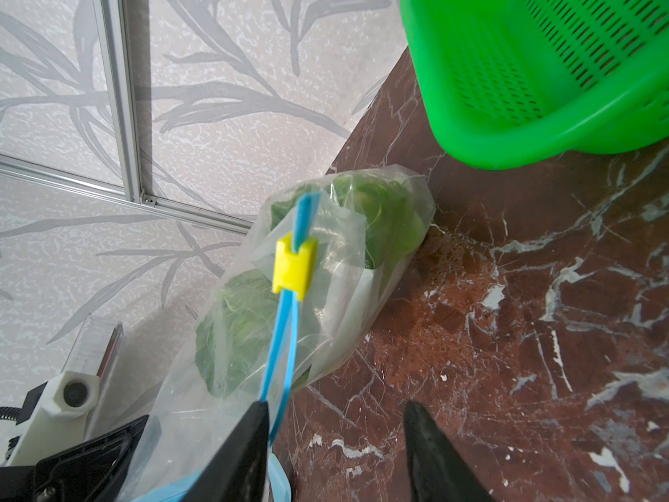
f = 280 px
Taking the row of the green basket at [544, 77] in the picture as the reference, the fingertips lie below it.
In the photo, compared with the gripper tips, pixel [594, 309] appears higher.
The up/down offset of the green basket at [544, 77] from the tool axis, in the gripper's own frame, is 10.3 cm up.
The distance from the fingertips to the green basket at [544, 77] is 25.6 cm.
